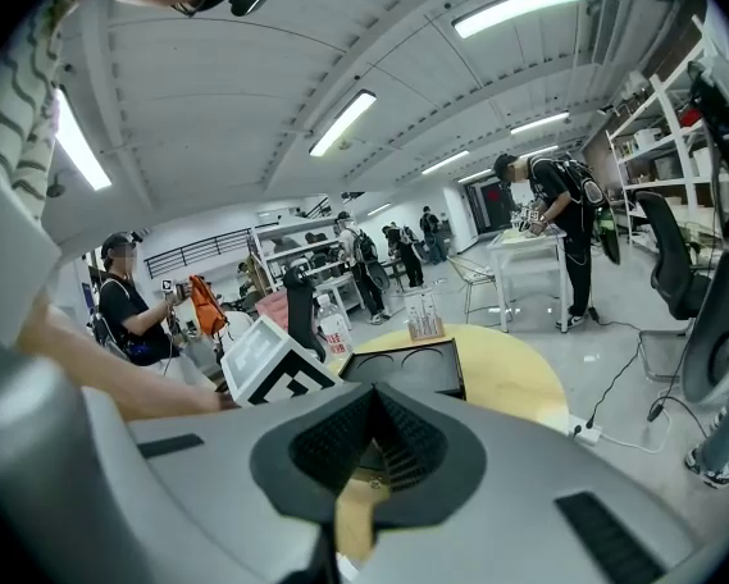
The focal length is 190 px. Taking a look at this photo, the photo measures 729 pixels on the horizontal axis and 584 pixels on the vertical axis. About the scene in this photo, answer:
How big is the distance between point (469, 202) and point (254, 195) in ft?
16.476

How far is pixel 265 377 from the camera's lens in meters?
0.133

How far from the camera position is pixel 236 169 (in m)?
2.388

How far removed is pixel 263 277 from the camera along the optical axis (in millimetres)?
2978

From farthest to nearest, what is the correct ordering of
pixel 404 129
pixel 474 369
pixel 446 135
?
pixel 446 135
pixel 404 129
pixel 474 369

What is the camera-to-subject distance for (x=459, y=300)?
247.1 centimetres

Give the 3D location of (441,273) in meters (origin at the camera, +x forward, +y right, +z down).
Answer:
(4.026, 1.680, -0.409)

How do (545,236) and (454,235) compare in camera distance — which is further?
(454,235)

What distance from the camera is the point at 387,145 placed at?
2.979 meters

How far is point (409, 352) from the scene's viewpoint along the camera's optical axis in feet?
1.288

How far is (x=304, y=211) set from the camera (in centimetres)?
475.1

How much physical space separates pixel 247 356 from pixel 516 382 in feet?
1.363

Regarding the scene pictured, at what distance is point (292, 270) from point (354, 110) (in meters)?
1.756

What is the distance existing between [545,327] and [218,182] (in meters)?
4.546

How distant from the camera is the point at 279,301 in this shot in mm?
2480

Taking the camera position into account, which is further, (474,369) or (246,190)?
(246,190)

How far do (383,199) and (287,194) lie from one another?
7.569ft

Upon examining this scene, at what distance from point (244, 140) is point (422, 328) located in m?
2.944

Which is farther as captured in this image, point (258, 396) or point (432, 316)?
point (432, 316)

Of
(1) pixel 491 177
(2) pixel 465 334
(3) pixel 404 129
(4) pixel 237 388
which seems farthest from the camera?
(1) pixel 491 177

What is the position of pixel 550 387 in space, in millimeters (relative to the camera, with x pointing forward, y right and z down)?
(227, 313, 166)

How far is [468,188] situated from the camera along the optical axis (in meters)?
4.386

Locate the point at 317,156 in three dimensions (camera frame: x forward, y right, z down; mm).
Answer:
(2861, -833, -2278)
